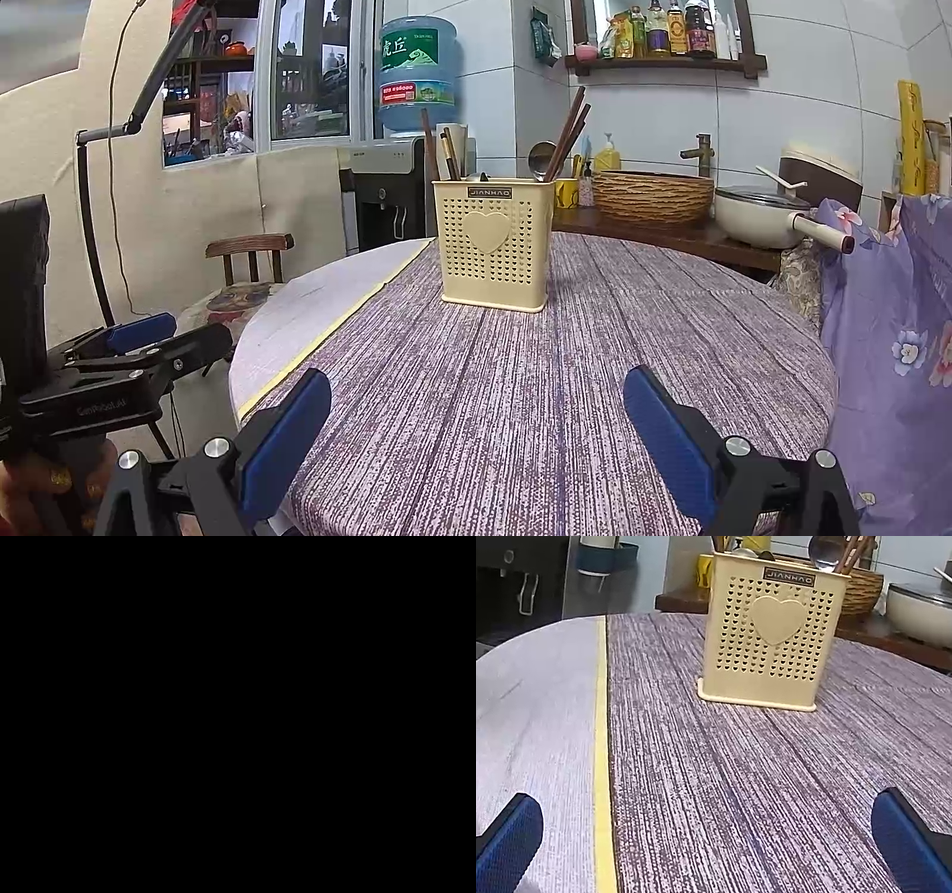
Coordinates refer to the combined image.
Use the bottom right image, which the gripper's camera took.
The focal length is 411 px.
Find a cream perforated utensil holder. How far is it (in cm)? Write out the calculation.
Location: (771, 630)
Edge pixels: (706, 625), (831, 642)
Size in pixels = sqrt((831 - 706)**2 + (642 - 625)**2) = 126 px
Physical size ~ 13.3 cm
Distance = focal length * physical size / size in pixels = 411 * 13.3 / 126 = 43.4 cm
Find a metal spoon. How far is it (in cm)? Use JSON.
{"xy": [827, 547], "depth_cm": 42.7}
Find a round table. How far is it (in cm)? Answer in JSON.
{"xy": [773, 797], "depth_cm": 28.5}
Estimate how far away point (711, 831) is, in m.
0.243
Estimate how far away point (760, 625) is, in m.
0.407
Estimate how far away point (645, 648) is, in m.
0.576
